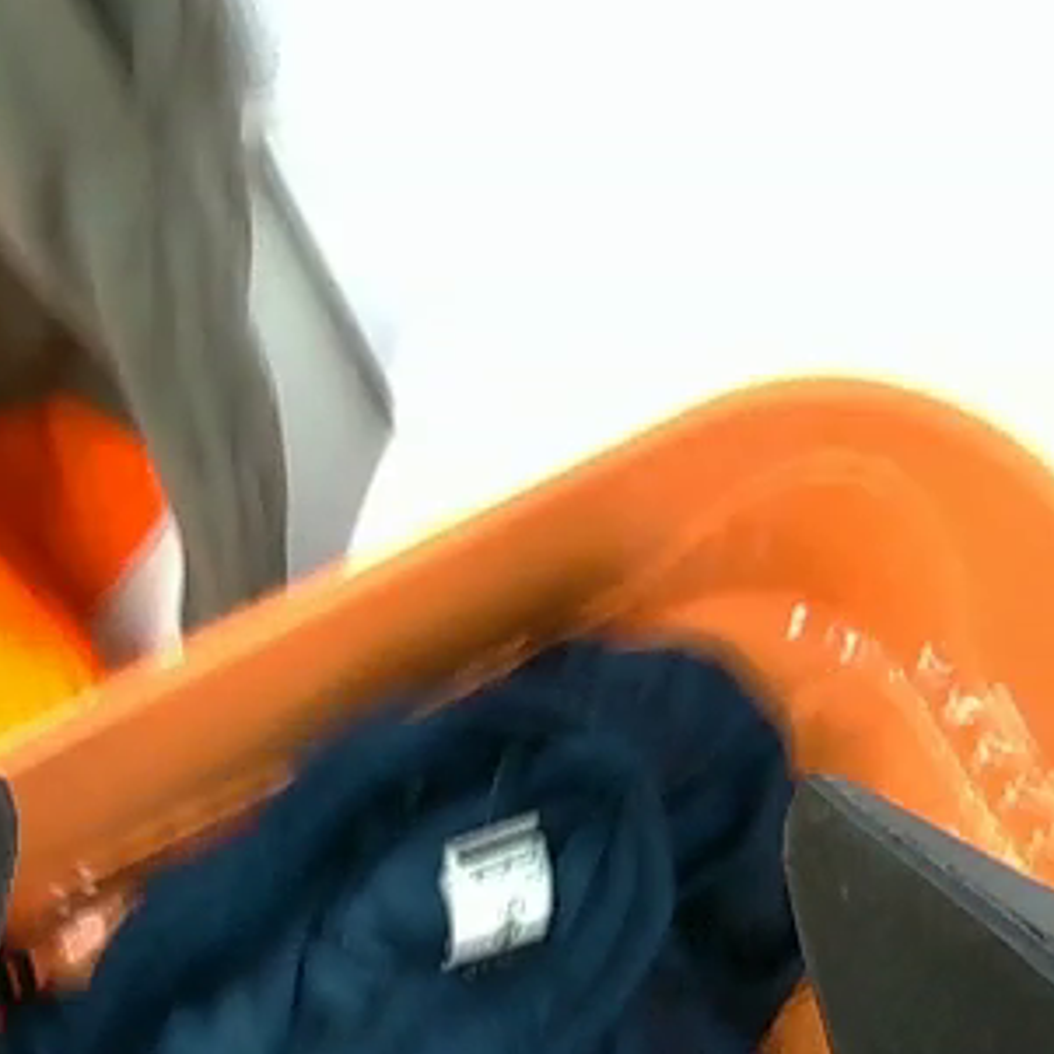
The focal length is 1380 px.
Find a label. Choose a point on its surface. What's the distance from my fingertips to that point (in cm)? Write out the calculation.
Where the fingertips would meet: pixel (396, 807), depth ≈ 14.9 cm
Label: pixel (495, 887), depth ≈ 37.9 cm
Ahead = object depth − fingertip depth = 37.9 − 14.9 = 23.0 cm
Right of the fingertips ≈ 2.4 cm
Down from the fingertips ≈ 5.2 cm
Distance = √(ahead² + right² + down²) = √(23.0² + 2.4² + 5.2²) = 23.7 cm
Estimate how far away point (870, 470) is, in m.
0.377
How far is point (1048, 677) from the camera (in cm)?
37.6
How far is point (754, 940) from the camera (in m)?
0.406
